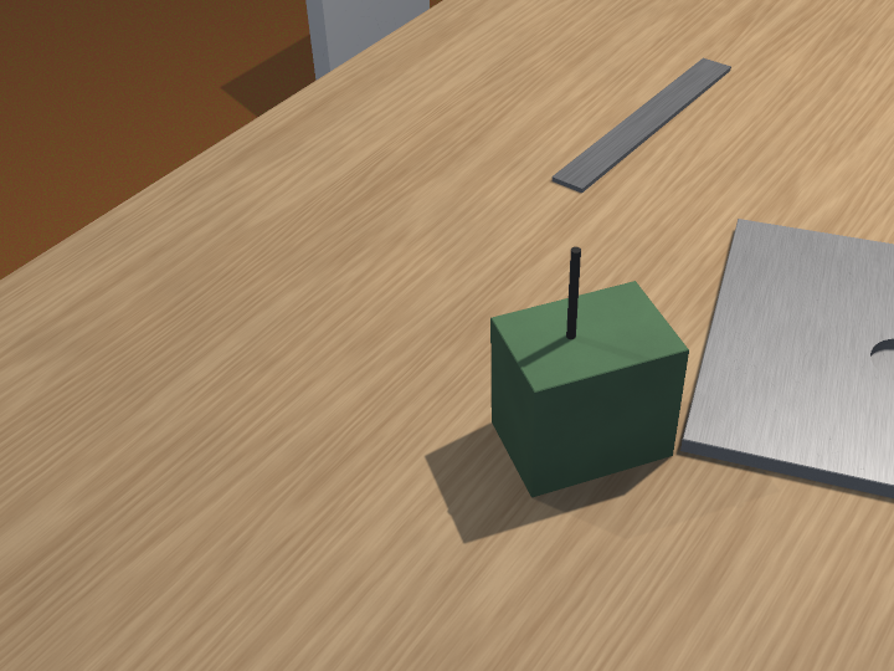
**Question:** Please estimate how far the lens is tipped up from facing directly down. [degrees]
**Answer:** 48

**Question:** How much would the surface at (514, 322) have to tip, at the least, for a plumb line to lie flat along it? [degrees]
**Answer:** 90

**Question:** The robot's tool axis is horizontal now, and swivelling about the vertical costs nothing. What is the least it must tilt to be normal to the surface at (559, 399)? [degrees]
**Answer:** 0

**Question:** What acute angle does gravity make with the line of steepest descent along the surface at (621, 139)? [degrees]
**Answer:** 90

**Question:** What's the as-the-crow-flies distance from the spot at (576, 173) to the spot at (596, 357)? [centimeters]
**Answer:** 28.9

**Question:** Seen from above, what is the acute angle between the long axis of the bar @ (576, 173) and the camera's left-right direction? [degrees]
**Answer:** 51

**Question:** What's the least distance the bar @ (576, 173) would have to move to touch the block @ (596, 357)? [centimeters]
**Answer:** 19.8

